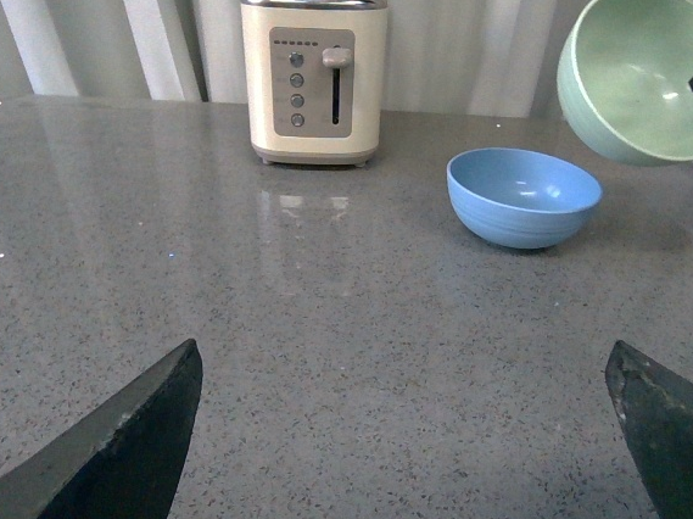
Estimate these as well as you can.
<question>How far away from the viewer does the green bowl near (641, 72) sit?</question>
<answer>Around 15.7 in.</answer>
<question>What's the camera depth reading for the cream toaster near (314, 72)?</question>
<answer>It's roughly 19.3 in from the lens.</answer>
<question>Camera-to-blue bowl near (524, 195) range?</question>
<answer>The blue bowl near (524, 195) sits about 19.0 in away.</answer>
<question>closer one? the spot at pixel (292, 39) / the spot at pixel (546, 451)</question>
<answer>That's the spot at pixel (546, 451).</answer>
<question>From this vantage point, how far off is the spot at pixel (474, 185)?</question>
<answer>18.8 in or so.</answer>
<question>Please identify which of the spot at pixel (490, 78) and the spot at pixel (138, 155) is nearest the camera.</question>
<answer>Should be the spot at pixel (138, 155).</answer>
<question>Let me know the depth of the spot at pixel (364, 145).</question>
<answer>I'd estimate 21.4 in.</answer>
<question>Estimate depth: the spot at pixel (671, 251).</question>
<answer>The camera is 17.4 in from the spot at pixel (671, 251).</answer>
